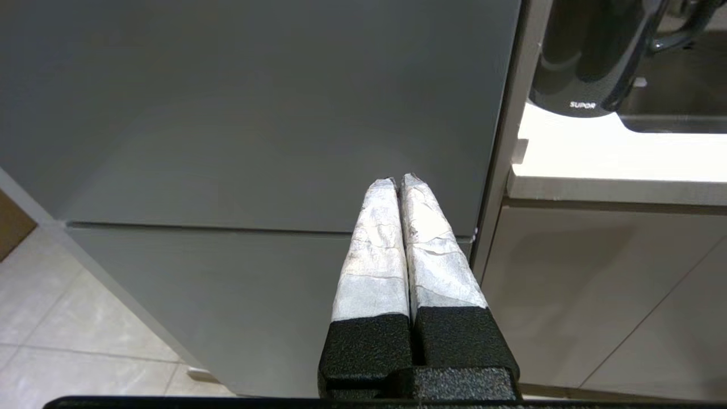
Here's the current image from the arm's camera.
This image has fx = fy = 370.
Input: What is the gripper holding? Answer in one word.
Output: Nothing
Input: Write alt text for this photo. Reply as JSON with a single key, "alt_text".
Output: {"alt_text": "A gripper with pale, wrapped fingertips in front of large grey panels, beside a counter with a dark appliance and a sink."}
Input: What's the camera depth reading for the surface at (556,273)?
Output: 643 mm
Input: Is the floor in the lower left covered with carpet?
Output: No, it is covered with light tiles.
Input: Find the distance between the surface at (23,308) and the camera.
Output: 1391 mm
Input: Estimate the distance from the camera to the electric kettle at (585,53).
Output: 498 mm
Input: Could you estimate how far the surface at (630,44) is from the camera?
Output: 487 mm
